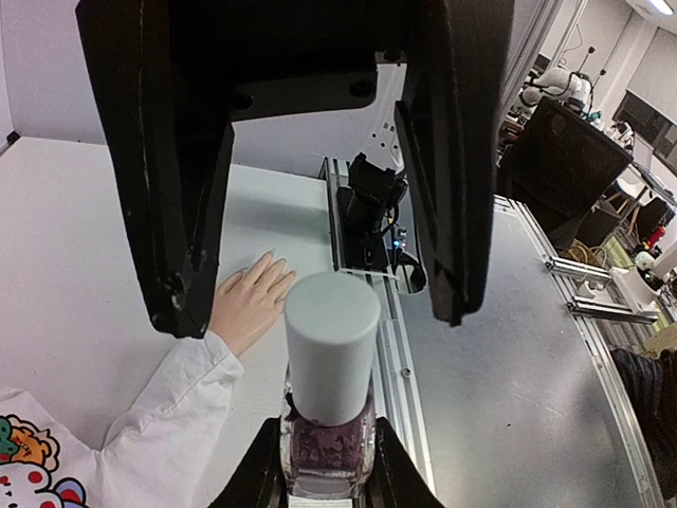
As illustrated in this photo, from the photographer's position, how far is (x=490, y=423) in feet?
1.354

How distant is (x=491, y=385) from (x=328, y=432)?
0.484m

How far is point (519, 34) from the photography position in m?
0.548

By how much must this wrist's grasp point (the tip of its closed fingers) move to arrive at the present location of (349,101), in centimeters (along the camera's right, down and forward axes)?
(0.7, -10.1, 2.2)

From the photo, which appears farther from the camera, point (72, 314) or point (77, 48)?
point (77, 48)

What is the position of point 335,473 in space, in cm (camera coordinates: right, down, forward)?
(0.1, 4.7, 6.5)

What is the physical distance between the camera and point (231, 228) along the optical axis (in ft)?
1.825

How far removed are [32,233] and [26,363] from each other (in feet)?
0.744

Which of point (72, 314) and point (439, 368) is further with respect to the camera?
point (439, 368)

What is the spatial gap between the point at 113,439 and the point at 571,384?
0.667 metres

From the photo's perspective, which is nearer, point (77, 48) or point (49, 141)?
point (77, 48)

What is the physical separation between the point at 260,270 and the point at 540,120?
1.387m

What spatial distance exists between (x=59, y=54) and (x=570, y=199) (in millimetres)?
1831

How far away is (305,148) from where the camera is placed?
0.719m

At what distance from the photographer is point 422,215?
8.0 cm

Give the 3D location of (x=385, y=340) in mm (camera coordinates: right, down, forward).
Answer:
(75, 124, 469)

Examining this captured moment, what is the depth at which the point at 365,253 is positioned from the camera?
1.877 feet

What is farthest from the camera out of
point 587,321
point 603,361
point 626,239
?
point 626,239

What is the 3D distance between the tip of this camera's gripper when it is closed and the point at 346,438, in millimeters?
29

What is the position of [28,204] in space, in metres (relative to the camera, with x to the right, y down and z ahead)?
(-0.511, -0.072, 0.461)

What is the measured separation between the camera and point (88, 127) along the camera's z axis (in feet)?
2.039

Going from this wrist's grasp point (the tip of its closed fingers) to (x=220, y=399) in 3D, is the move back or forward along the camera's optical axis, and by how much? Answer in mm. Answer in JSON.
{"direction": "forward", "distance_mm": 249}

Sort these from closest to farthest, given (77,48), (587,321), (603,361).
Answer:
1. (77,48)
2. (603,361)
3. (587,321)

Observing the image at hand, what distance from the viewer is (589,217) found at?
79.23 inches

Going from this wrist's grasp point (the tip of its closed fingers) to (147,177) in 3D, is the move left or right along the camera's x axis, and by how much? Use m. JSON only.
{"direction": "left", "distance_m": 0.033}

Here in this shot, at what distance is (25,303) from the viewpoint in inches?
13.92

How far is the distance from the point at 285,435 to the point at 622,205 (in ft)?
14.646
